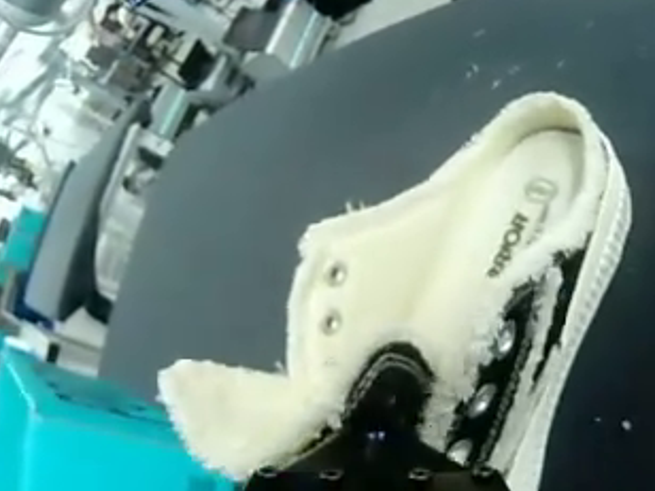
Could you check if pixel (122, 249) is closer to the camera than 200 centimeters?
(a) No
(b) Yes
(a) No
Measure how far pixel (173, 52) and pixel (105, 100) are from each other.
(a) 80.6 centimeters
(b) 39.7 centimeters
(a) 80.6 centimeters
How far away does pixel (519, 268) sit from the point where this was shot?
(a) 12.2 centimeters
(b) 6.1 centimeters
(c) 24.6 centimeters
(a) 12.2 centimeters
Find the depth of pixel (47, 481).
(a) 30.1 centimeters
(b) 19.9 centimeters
(b) 19.9 centimeters
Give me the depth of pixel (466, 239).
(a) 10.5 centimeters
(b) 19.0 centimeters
(b) 19.0 centimeters
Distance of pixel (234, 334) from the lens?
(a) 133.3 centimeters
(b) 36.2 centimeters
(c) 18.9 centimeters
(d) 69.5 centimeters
(b) 36.2 centimeters
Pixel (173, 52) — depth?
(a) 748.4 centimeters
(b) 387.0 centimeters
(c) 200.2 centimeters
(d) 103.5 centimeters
(b) 387.0 centimeters
